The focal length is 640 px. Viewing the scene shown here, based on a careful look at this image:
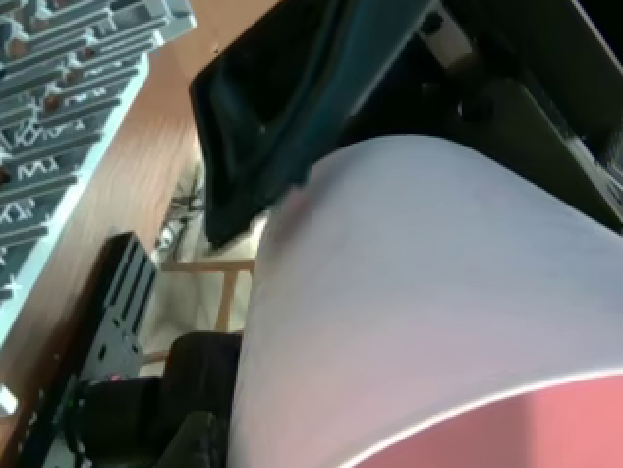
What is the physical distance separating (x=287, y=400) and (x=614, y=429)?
0.244 ft

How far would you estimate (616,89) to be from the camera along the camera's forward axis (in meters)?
0.163

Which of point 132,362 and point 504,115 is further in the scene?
point 132,362

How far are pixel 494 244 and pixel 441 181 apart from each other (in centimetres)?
2.3

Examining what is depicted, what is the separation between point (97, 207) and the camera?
0.585 meters

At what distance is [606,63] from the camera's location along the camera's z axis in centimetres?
15.9

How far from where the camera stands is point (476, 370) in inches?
2.66

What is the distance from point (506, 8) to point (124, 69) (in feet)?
1.553

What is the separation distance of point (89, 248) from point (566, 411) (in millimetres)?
501

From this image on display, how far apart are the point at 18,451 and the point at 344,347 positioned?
42.7 cm

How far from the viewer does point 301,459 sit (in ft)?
0.223

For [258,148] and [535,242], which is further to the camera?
[258,148]

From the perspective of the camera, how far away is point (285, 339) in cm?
8.8

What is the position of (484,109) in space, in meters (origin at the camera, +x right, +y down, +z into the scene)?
(0.042, -0.031, 0.163)

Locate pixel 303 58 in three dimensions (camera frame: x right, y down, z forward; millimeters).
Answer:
(-2, -34, 124)

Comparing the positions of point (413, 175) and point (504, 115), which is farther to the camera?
point (504, 115)

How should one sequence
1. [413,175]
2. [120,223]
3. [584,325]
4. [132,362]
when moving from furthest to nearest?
[120,223] > [132,362] > [413,175] > [584,325]

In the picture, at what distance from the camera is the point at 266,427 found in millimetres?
76

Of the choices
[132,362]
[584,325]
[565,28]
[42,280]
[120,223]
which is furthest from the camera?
[120,223]

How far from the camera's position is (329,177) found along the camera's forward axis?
0.402 ft

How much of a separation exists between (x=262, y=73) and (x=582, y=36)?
0.076 metres

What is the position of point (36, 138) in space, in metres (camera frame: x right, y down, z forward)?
(-0.220, -0.076, 0.484)

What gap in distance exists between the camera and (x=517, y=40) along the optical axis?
0.162m
